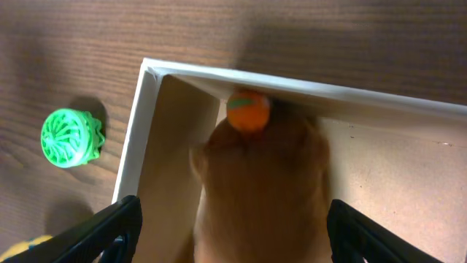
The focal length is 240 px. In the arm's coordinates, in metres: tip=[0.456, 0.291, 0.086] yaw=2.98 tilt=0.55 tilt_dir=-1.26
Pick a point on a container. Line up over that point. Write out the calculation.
Container: at (396, 134)
Spot straight below the gripper: (263, 182)
Gap right in the image ~ 0.091 m
Gap up in the image ~ 0.036 m
Image right, in the arm's axes = (cos(yaw), sin(yaw)) = (cos(2.98), sin(2.98)) = (-0.987, 0.161)
Image up, in the arm's axes = (-sin(yaw), cos(yaw)) = (-0.161, -0.987)
Move = gap right * image right + gap up * image up = 0.091 * (-0.987, 0.161) + 0.036 * (-0.161, -0.987) = (-0.096, -0.021) m
Target = tip + move = (0.456, 0.291) + (-0.096, -0.021) = (0.360, 0.270) m
Distance to move = sqrt((-0.096)**2 + (-0.021)**2) = 0.098 m
Already lined up (within 0.02 m)? 0.098 >= 0.02, so no
